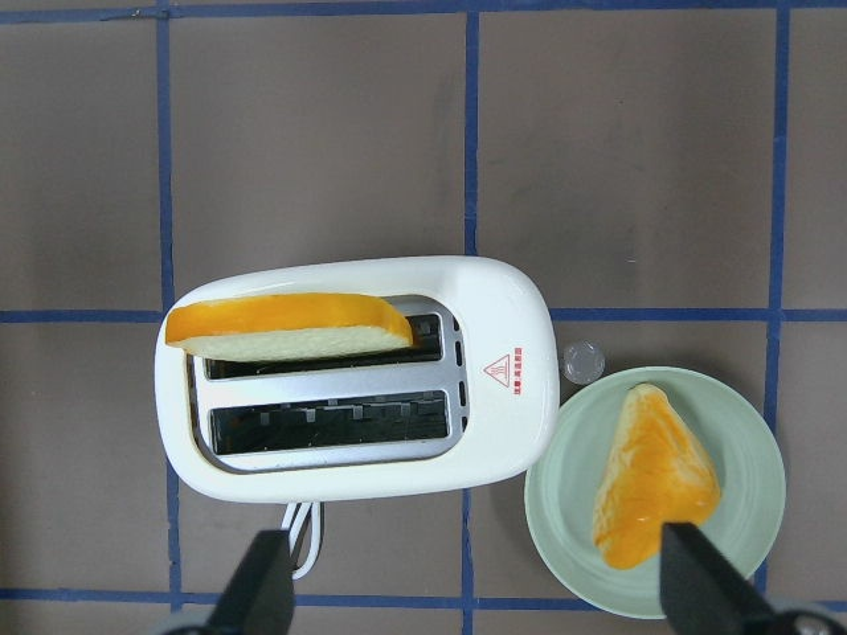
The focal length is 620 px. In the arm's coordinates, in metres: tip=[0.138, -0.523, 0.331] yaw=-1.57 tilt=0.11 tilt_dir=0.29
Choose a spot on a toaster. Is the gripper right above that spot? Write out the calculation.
Toaster: pixel (451, 410)
Going straight down, the gripper lands at: (459, 420)
Gap right in the picture ≈ -0.003 m
Gap up in the picture ≈ 0.006 m
Picture right, in the arm's axes = (cos(yaw), sin(yaw)) = (cos(-1.57), sin(-1.57)) = (0.001, -1.000)
Picture up, in the arm's axes = (-sin(yaw), cos(yaw)) = (1.000, 0.001)
Move = gap right · picture right + gap up · picture up = -0.003 · (0.001, -1.000) + 0.006 · (1.000, 0.001) = (0.006, 0.003) m
Target = tip + move = (0.138, -0.523) + (0.006, 0.003) = (0.144, -0.520) m
Distance to move = √(0.006² + 0.003²) = 0.007 m
Lined up (within 0.02 m)? 0.007 < 0.02, so yes
